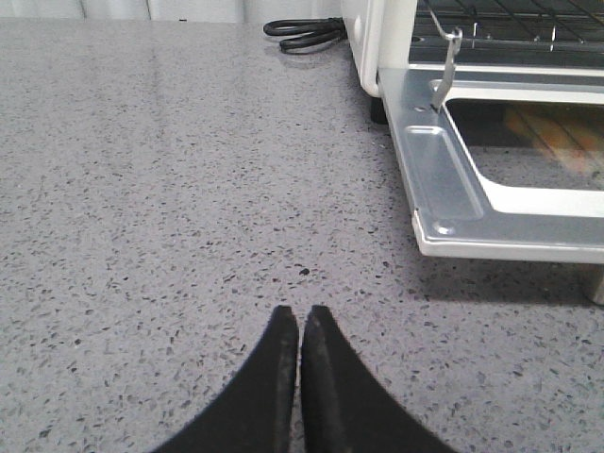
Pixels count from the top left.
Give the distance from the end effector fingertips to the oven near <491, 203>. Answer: 9.4 centimeters
